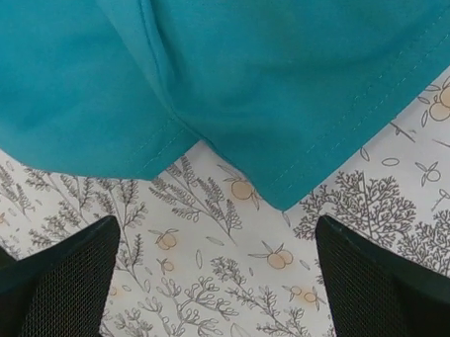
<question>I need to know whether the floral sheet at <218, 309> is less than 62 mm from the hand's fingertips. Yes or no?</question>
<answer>no</answer>
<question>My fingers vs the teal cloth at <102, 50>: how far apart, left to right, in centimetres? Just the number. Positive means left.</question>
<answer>+5.9</answer>
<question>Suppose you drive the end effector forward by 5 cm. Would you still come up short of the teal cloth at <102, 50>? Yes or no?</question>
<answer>yes</answer>
